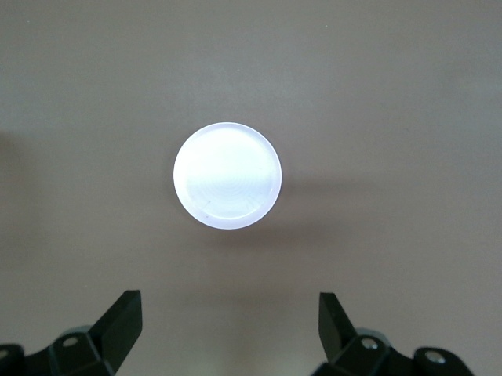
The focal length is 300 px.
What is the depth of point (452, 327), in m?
0.576
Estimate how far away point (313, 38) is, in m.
0.492
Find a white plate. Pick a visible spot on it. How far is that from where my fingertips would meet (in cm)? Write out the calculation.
Where the fingertips would meet: pixel (233, 299), depth ≈ 16.4 cm
White plate: pixel (228, 176), depth ≈ 52.4 cm
Forward = object depth - fingertip depth = 52.4 - 16.4 = 36.0 cm
Right of the fingertips ≈ -3.1 cm
Down from the fingertips ≈ -8.1 cm
Distance = √(forward² + right² + down²) = √(36.0² + (-3.1)² + (-8.1)²) = 37.0 cm
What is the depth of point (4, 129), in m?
0.520
